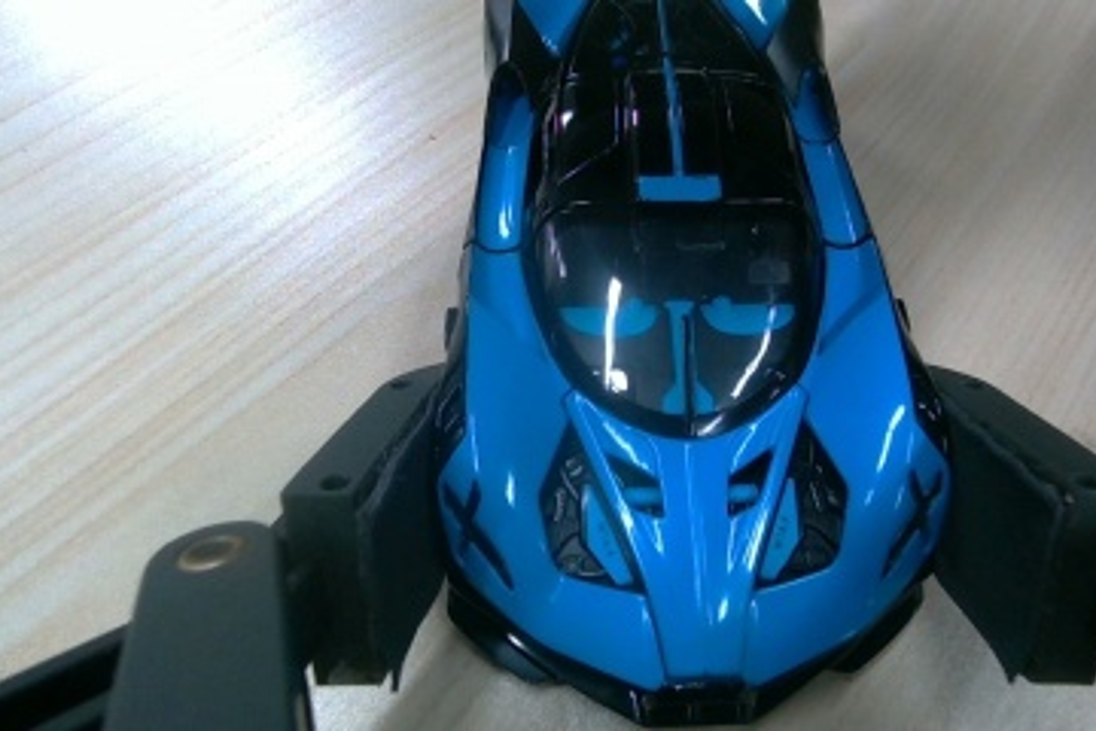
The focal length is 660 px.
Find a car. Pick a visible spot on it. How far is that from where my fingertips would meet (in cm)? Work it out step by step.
Where the fingertips would meet: at (672, 409), depth ≈ 11.4 cm
Car: at (692, 470), depth ≈ 7.4 cm
Forward = object depth − fingertip depth = 7.4 − 11.4 = -4.0 cm
Right of the fingertips ≈ -0.1 cm
Down from the fingertips ≈ 0.4 cm
Straight-line distance = √(forward² + right² + down²) = √((-4.0)² + (-0.1)² + 0.4²) = 4.0 cm
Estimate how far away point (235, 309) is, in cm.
12.4
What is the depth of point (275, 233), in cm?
13.3
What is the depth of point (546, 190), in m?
0.089
